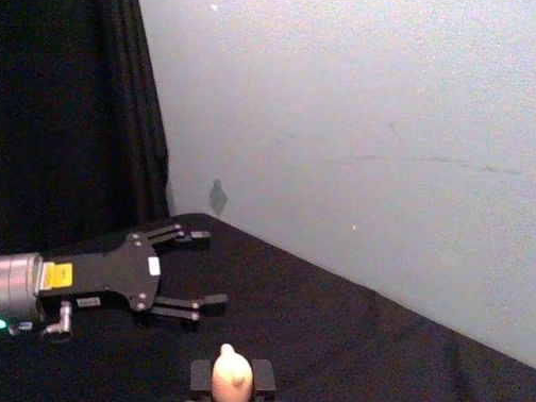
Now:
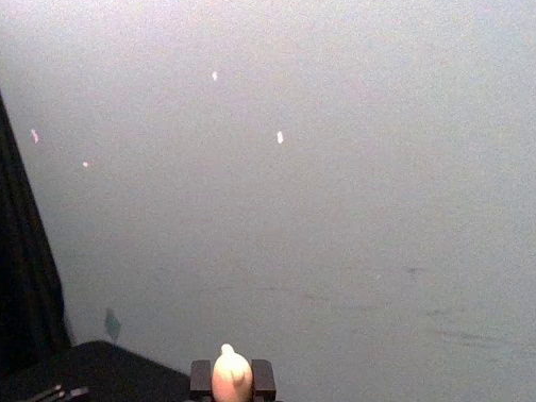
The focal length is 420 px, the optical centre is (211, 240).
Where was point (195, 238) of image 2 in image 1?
[339, 93]
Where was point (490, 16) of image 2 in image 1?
out of view
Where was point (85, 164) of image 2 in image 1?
[213, 4]
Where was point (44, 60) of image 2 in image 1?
out of view
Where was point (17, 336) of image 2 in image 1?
[120, 198]
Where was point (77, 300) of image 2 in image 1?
[182, 168]
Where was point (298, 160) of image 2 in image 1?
out of view
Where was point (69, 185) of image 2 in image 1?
[190, 33]
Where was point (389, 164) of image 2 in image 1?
out of view
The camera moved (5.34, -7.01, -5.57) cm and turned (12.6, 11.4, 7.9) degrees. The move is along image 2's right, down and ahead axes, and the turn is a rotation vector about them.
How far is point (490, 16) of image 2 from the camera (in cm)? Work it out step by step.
In image 1: out of view, so can't triangulate
Depth by eye ≈ 29.6 cm
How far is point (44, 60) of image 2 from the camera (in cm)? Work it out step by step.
In image 1: out of view, so can't triangulate
Depth by eye ≈ 75.5 cm
